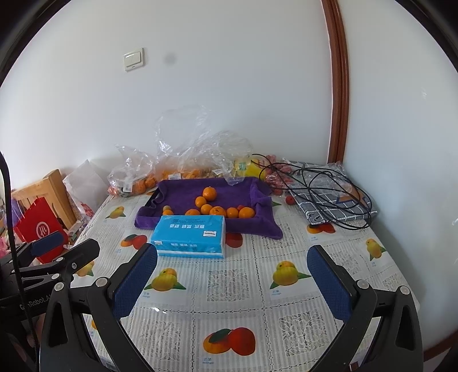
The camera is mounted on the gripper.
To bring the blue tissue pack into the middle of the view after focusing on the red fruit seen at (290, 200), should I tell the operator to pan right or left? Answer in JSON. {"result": "left"}
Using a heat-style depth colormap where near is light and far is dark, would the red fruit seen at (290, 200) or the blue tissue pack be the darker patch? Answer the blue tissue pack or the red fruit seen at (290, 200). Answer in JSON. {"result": "the red fruit"}
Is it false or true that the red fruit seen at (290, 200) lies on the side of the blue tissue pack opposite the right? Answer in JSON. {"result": "false"}
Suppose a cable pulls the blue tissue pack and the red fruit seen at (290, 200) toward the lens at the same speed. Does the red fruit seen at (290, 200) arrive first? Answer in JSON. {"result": "no"}
